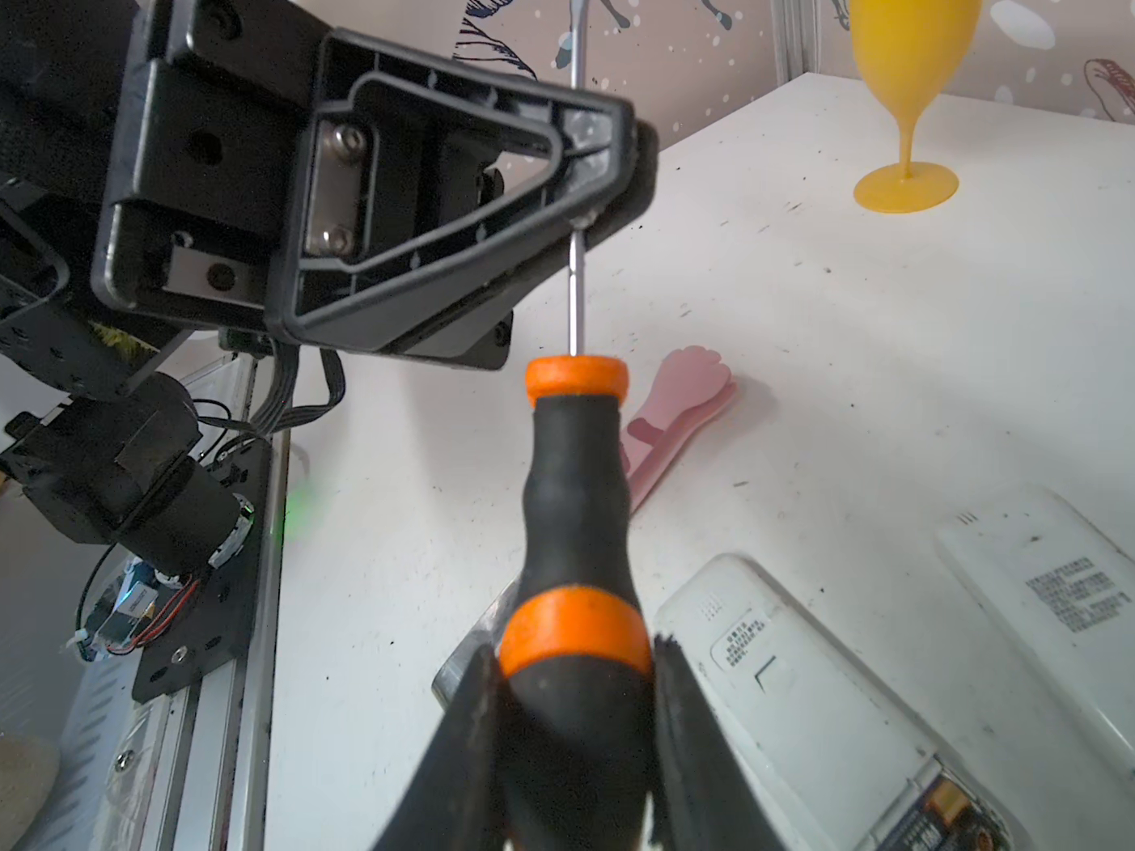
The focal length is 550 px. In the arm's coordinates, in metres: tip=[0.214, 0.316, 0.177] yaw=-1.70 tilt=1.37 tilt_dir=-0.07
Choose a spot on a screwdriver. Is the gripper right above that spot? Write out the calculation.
Screwdriver: at (577, 761)
Going straight down, the gripper lands at: (571, 668)
Offset right in the image: about 0.003 m
Offset up in the image: about -0.017 m
Image right, in the arm's axes = (cos(yaw), sin(yaw)) = (cos(-1.70), sin(-1.70)) = (-0.129, -0.992)
Image up, in the arm's axes = (-sin(yaw), cos(yaw)) = (0.992, -0.129)
Move = offset right * image right + offset up * image up = 0.003 * (-0.129, -0.992) + (-0.017) * (0.992, -0.129) = (-0.017, -0.001) m
Target = tip + move = (0.214, 0.316) + (-0.017, -0.001) = (0.197, 0.315) m
Length of the move = sqrt((-0.017)^2 + (-0.001)^2) = 0.017 m
Lined up (within 0.02 m)? 0.017 < 0.02, so yes
